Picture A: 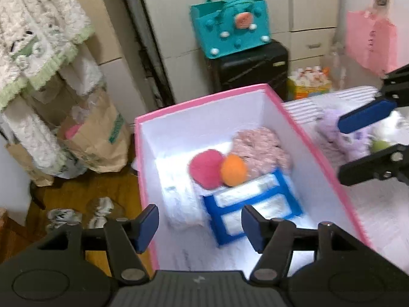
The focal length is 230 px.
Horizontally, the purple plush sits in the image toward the right.
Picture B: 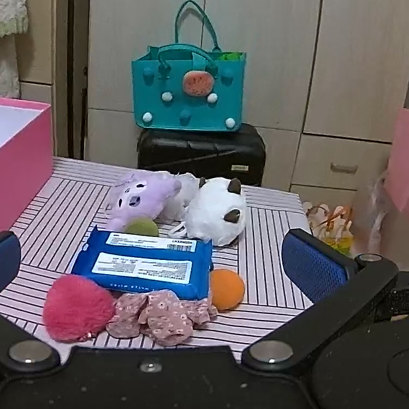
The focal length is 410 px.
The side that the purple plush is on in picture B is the left.
